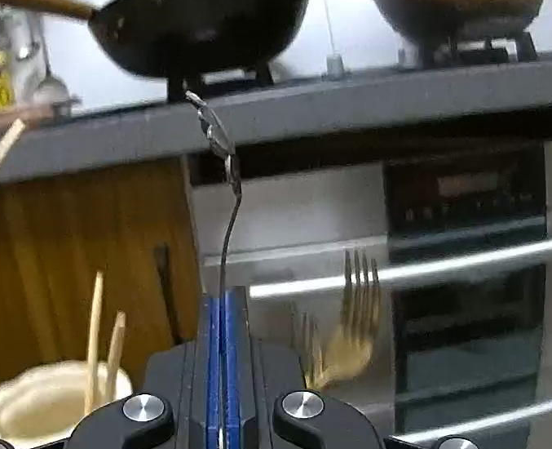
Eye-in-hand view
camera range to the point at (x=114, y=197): 0.51 metres
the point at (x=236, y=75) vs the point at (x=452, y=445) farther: the point at (x=236, y=75)
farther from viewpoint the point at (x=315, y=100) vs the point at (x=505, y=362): the point at (x=505, y=362)
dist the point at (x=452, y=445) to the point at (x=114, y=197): 0.49 metres
